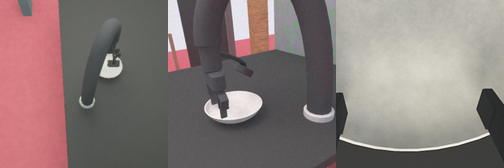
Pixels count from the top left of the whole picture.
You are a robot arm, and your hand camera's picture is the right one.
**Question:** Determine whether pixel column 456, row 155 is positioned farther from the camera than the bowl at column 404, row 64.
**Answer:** yes

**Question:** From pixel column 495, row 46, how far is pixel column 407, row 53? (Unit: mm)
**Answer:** 61 mm

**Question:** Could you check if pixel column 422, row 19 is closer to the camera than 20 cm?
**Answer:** yes

